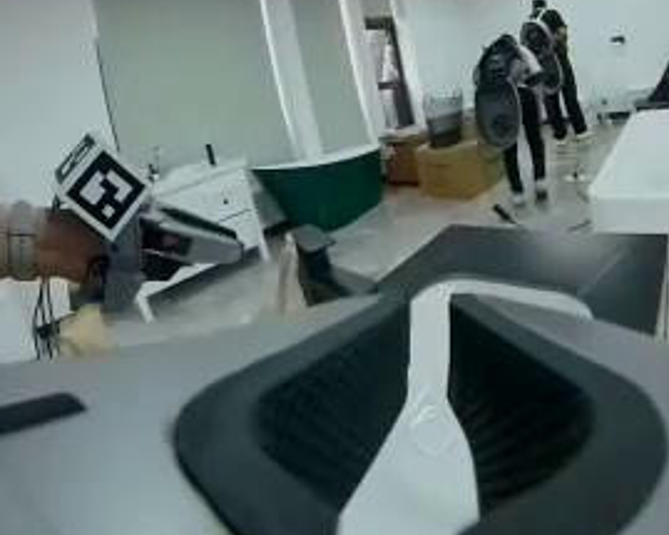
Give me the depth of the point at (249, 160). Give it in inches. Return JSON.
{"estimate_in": 134.9}
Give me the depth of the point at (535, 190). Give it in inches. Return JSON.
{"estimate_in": 106.2}
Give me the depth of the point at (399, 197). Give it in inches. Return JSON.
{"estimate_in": 140.1}
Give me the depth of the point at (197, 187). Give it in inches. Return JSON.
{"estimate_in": 102.9}
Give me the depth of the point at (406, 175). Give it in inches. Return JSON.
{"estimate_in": 145.4}
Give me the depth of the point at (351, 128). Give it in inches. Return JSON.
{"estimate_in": 158.0}
